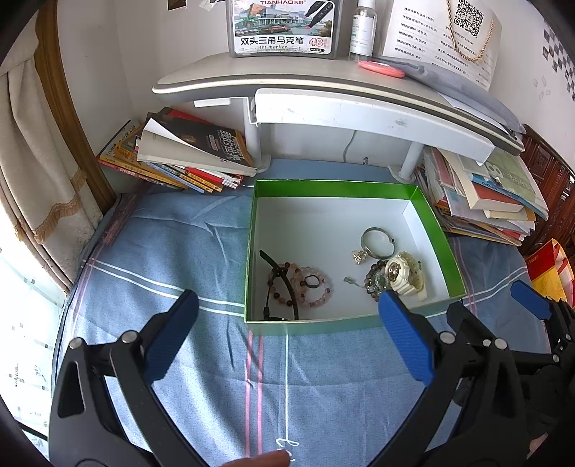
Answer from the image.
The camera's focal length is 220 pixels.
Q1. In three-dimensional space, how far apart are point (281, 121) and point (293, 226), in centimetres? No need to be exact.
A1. 21 centimetres

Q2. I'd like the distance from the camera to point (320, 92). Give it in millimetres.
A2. 143 millimetres

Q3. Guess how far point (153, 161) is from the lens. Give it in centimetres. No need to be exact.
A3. 28 centimetres

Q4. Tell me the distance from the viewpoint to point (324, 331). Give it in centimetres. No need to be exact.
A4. 24 centimetres

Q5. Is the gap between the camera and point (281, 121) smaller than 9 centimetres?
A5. No

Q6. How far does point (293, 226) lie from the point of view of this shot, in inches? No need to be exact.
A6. 14 inches

